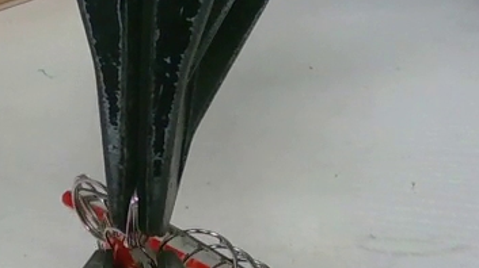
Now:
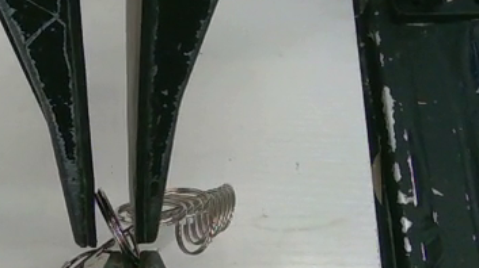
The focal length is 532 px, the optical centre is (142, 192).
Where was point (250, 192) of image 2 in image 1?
[356, 211]
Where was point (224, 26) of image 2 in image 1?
[337, 40]
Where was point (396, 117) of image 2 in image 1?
out of view
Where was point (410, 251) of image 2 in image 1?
out of view
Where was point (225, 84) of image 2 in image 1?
[336, 99]
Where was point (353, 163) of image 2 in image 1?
out of view
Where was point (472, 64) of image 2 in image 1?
out of view
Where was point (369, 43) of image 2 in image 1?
out of view
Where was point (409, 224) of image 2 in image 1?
out of view
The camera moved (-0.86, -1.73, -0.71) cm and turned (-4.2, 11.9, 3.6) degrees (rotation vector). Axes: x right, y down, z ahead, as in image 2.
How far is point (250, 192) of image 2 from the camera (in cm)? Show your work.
In image 1: (356, 211)
Lens distortion: small
Without the rotation = (356, 211) rotated by (4.2, -11.9, -3.6) degrees = (236, 163)
Shift in y = 163 − 192 = -29 px
Pixels from centre = 163 − 192 = -29 px
Depth = (focal length × move down − pixels from centre × move ahead) ÷ shift = (532 × (-1.73) − (-29) × (-0.71)) ÷ (-29) = (-920.36 − 20.59) ÷ (-29) = -940.95 ÷ (-29) = 32.4 cm
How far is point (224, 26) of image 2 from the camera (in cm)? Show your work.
In image 1: (337, 40)
Lens distortion: small
Without the rotation = (337, 40) rotated by (4.2, -11.9, -3.6) degrees = (211, -3)
Shift in y = -3 − 26 = -29 px
Pixels from centre = -3 − 192 = -195 px
Depth = (focal length × move down − pixels from centre × move ahead) ÷ shift = (532 × (-1.73) − (-195) × (-0.71)) ÷ (-29) = (-920.36 − 138.45) ÷ (-29) = -1058.81 ÷ (-29) = 36.5 cm
